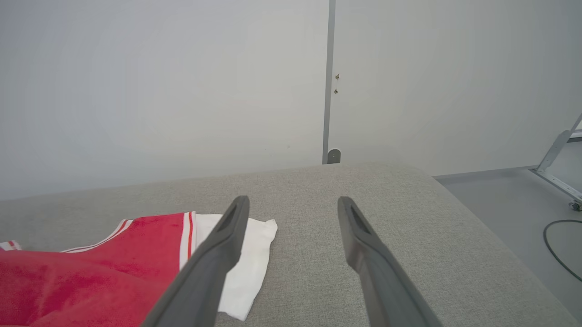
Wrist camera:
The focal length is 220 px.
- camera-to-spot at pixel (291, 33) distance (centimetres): 48
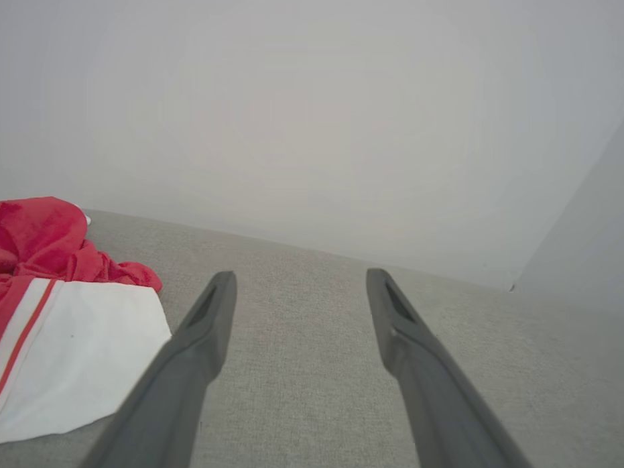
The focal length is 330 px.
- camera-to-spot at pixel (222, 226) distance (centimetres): 61
